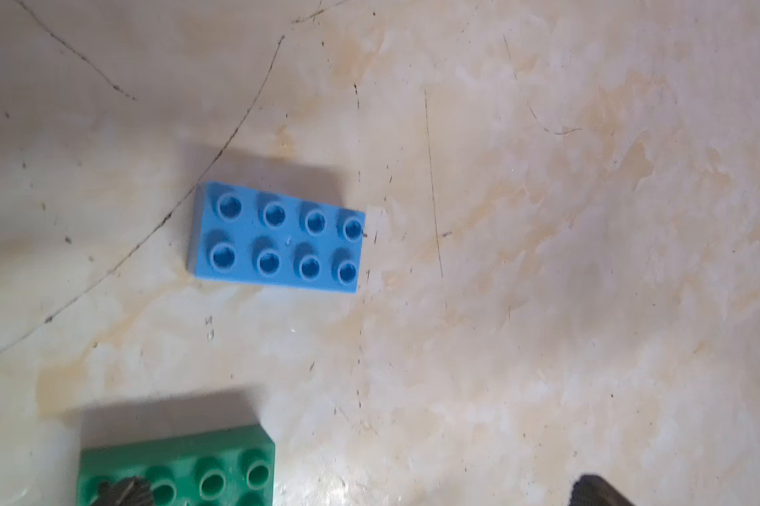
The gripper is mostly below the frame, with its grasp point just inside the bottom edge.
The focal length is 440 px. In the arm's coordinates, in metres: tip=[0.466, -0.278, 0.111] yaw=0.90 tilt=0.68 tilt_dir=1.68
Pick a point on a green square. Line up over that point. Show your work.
Green square: at (211, 474)
Spot straight below the gripper: (239, 386)
Error right in the picture: about -0.015 m
Error up in the picture: about -0.020 m
Picture right, in the arm's axes = (cos(yaw), sin(yaw)) = (cos(0.90), sin(0.90)) = (0.622, 0.783)
Picture up, in the arm's axes = (-sin(yaw), cos(yaw)) = (-0.783, 0.622)
Move = error right * picture right + error up * picture up = -0.015 * (0.622, 0.783) + (-0.020) * (-0.783, 0.622) = (0.006, -0.024) m
Goal = tip + move = (0.466, -0.278) + (0.006, -0.024) = (0.472, -0.302) m
Distance to move = sqrt(0.006^2 + (-0.024)^2) = 0.025 m
Lined up to begin with (within 0.02 m)? 0.025 >= 0.02, so no
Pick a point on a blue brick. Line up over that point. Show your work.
Blue brick: at (273, 240)
Spot straight below the gripper: (239, 386)
Error right in the picture: about 0.008 m
Error up in the picture: about 0.055 m
Picture right, in the arm's axes = (cos(yaw), sin(yaw)) = (cos(0.90), sin(0.90)) = (0.622, 0.783)
Picture up, in the arm's axes = (-sin(yaw), cos(yaw)) = (-0.783, 0.622)
Move = error right * picture right + error up * picture up = 0.008 * (0.622, 0.783) + 0.055 * (-0.783, 0.622) = (-0.038, 0.040) m
Goal = tip + move = (0.466, -0.278) + (-0.038, 0.040) = (0.428, -0.238) m
Distance to move = sqrt((-0.038)^2 + 0.040^2) = 0.055 m
Lined up to begin with (within 0.02 m)? 0.055 >= 0.02, so no
